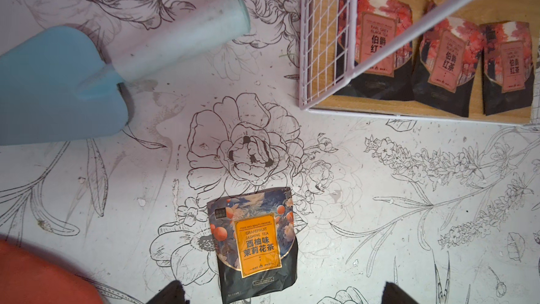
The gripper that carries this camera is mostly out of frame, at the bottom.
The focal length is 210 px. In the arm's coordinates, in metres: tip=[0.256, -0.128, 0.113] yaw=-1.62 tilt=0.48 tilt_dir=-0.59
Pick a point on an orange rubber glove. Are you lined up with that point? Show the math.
Orange rubber glove: pixel (41, 299)
Where the gripper would land: (257, 230)
Gap right in the image: about -0.161 m
Gap up in the image: about -0.039 m
Image right, in the arm's axes = (cos(yaw), sin(yaw)) = (cos(-1.62), sin(-1.62)) = (-0.049, -0.999)
Image up, in the arm's axes = (-sin(yaw), cos(yaw)) = (0.999, -0.049)
Move = gap right * image right + gap up * image up = -0.161 * (-0.049, -0.999) + (-0.039) * (0.999, -0.049) = (-0.031, 0.163) m
Goal = tip + move = (0.256, -0.128) + (-0.031, 0.163) = (0.225, 0.035) m
Length of the move = sqrt((-0.031)^2 + 0.163^2) = 0.166 m
Lined up (within 0.02 m)? 0.166 >= 0.02, so no
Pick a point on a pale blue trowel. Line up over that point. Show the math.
Pale blue trowel: pixel (57, 82)
Where the gripper would land: (257, 230)
Gap right in the image: about -0.142 m
Gap up in the image: about 0.110 m
Image right, in the arm's axes = (cos(yaw), sin(yaw)) = (cos(-1.62), sin(-1.62)) = (-0.049, -0.999)
Image up, in the arm's axes = (-sin(yaw), cos(yaw)) = (0.999, -0.049)
Move = gap right * image right + gap up * image up = -0.142 * (-0.049, -0.999) + 0.110 * (0.999, -0.049) = (0.117, 0.136) m
Goal = tip + move = (0.256, -0.128) + (0.117, 0.136) = (0.373, 0.008) m
Length of the move = sqrt(0.117^2 + 0.136^2) = 0.179 m
Lined up before moving (within 0.02 m)? 0.179 >= 0.02, so no
